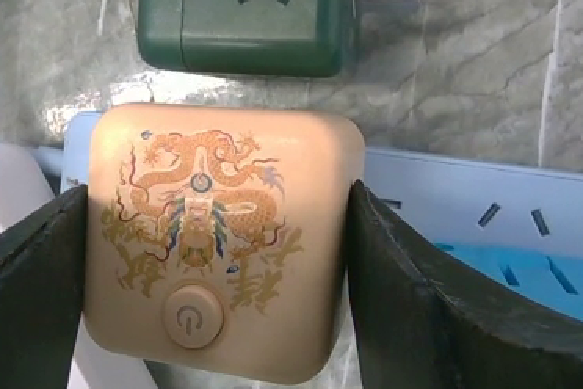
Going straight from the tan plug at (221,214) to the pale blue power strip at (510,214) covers 9.5 cm.
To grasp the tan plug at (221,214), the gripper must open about 5.4 cm.
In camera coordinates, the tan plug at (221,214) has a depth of 12.8 cm.
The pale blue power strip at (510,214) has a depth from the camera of 17.6 cm.
